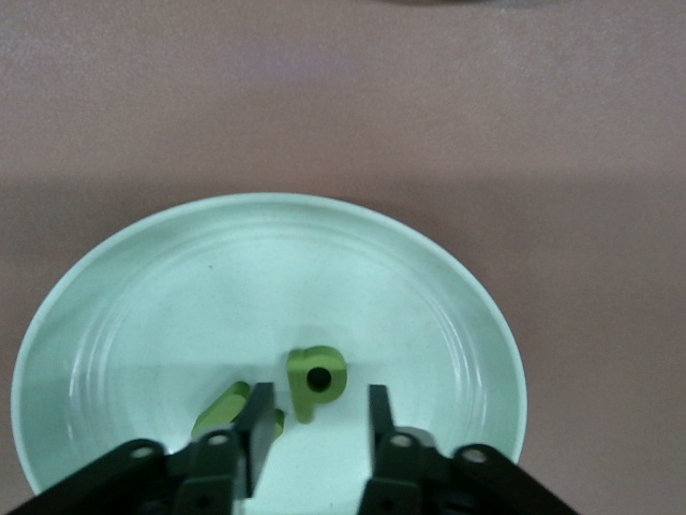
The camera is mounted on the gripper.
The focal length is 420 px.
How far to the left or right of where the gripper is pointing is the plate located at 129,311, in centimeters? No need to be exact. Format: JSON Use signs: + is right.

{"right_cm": -7}

